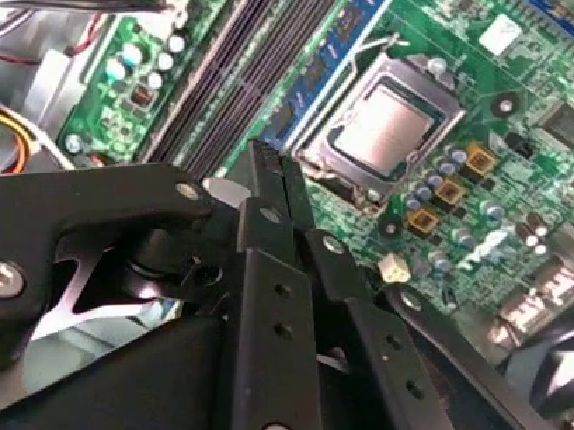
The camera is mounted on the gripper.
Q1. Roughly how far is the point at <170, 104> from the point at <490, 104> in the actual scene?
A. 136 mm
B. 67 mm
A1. A

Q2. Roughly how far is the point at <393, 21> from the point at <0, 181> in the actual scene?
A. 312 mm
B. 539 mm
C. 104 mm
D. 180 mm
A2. D

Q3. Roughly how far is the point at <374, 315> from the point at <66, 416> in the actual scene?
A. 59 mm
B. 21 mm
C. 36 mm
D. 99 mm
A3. A

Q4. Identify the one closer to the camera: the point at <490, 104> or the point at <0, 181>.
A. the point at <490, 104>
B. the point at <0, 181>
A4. B

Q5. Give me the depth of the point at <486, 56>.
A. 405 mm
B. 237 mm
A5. B

